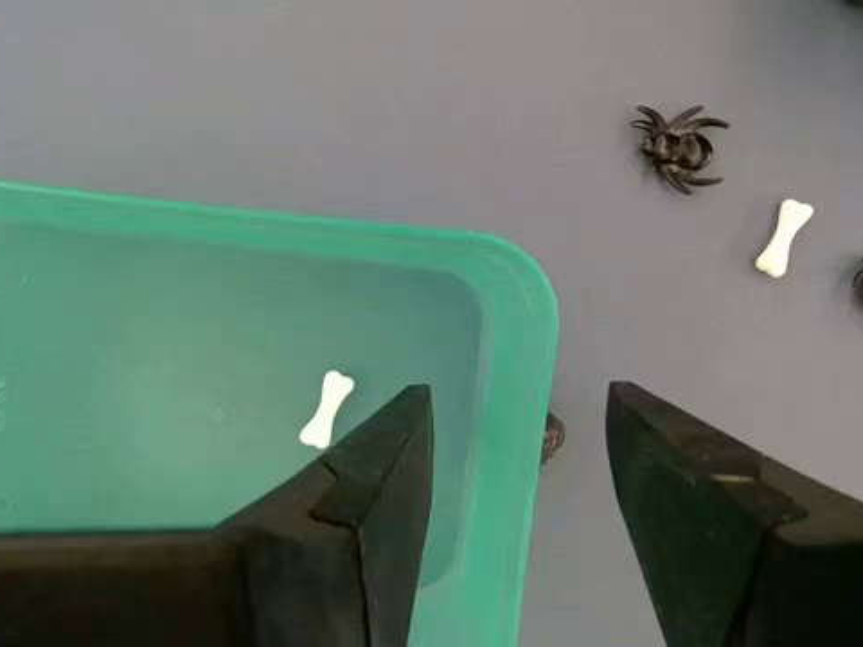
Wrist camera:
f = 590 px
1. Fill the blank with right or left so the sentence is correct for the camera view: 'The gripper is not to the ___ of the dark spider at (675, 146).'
right
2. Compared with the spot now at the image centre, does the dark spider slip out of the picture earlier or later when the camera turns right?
later
